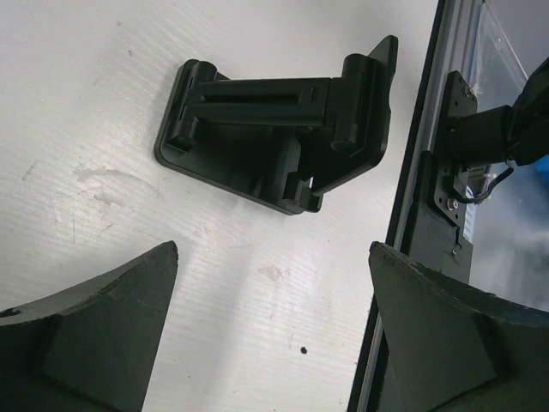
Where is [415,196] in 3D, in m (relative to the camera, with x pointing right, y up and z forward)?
(0.152, 0.016, 0.366)

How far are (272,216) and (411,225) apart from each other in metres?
0.184

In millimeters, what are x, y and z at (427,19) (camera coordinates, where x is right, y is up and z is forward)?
(190, 241, 418)

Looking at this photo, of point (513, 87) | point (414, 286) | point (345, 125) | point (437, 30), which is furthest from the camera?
point (513, 87)

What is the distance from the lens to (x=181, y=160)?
0.195 m

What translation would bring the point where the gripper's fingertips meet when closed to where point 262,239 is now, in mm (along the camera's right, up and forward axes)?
(-8, -3, 86)

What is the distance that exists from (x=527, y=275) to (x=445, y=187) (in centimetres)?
31.2

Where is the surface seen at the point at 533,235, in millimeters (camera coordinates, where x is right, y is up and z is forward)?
(453, -43, 588)

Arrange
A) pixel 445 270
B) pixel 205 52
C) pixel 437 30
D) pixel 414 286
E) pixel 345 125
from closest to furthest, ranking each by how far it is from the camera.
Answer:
1. pixel 414 286
2. pixel 345 125
3. pixel 205 52
4. pixel 445 270
5. pixel 437 30

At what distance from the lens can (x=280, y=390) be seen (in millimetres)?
234

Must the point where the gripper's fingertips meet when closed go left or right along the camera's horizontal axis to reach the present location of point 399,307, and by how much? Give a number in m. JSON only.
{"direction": "right", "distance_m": 0.043}

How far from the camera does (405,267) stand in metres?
0.109

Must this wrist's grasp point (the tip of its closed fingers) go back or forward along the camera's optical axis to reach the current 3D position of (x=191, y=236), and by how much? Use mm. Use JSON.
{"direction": "forward", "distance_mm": 54}

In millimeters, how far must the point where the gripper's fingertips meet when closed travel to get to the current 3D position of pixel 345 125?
65

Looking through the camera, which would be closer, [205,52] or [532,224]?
[205,52]

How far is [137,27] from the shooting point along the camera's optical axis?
19.4 centimetres

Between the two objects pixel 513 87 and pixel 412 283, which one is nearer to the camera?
pixel 412 283

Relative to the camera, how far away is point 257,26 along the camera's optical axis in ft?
0.818

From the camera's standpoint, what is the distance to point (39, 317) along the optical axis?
6.8cm

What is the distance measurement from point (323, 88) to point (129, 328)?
0.428ft

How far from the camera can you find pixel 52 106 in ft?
0.540

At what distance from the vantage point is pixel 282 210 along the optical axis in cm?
24.2

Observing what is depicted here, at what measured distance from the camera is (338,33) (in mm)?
307

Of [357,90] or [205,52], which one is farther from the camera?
[205,52]

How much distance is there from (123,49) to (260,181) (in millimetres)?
111

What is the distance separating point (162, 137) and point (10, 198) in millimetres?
77

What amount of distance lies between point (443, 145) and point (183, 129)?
32.5 cm
